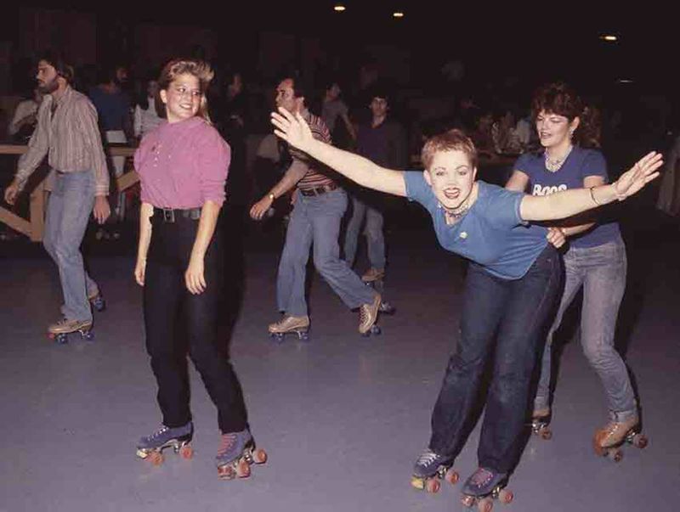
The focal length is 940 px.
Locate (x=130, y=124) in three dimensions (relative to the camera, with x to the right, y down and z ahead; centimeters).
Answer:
(-253, -159, 1141)

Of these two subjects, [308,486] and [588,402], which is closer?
[308,486]

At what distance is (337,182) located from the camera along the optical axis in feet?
20.9

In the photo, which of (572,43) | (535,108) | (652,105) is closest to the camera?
(535,108)

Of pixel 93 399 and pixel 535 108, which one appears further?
pixel 93 399

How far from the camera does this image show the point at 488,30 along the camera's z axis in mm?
23016

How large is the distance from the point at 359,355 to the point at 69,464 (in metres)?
2.43

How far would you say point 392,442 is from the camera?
457 centimetres

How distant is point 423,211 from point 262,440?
9.05 metres

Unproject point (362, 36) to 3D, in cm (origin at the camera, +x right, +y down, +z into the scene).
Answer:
(53, -517, 2216)

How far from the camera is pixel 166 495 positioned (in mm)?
3877

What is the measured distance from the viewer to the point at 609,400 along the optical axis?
4512 millimetres

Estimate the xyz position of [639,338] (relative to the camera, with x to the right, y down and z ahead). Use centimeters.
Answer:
(220, 60, 692)

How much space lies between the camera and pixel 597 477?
425cm

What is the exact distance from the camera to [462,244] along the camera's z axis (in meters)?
3.61

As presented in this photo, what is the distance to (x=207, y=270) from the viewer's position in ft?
12.8

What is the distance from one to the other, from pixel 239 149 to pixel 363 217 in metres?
4.14

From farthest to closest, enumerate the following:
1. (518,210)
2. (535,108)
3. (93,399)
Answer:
(93,399)
(535,108)
(518,210)

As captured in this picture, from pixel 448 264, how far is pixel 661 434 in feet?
16.3

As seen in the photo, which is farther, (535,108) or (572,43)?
(572,43)

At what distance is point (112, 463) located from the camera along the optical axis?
165 inches

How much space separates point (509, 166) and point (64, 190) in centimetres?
703

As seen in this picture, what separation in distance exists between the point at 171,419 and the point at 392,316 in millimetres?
3355
